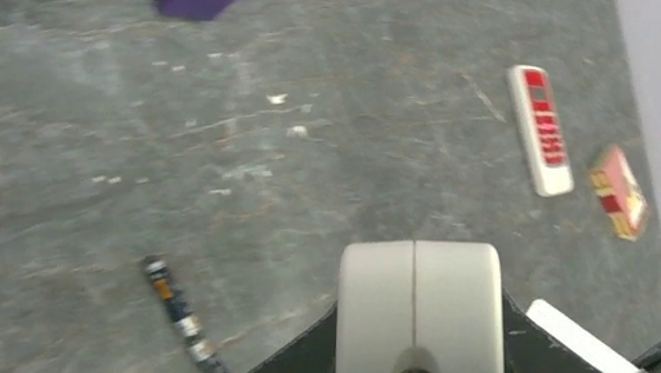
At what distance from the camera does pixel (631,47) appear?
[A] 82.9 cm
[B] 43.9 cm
A
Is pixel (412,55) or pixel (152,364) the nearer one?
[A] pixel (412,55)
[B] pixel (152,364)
B
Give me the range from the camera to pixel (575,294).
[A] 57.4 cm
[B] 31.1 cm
A
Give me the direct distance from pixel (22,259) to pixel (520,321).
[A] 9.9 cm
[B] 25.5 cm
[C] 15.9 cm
B
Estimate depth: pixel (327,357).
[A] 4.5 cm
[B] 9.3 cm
B
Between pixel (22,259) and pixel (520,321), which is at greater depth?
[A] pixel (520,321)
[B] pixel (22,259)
B
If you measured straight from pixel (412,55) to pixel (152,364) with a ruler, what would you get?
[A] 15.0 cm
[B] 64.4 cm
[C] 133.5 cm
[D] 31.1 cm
D
